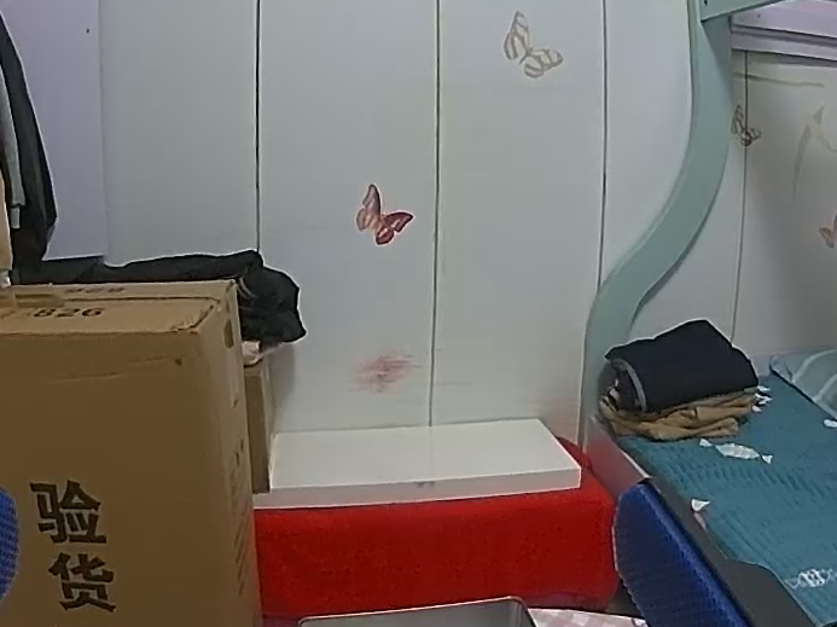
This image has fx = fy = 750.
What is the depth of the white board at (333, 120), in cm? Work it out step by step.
True span ≈ 39.8 cm
Edges: (259, 120), (436, 120)
Apparent span = 436 − 259 = 177 px
Distance from the camera = focal length × true span ÷ apparent span = 750 × 39.8 ÷ 177 = 168.6 cm
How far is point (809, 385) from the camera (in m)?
1.609
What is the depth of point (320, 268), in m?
1.703
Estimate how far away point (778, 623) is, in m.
0.072
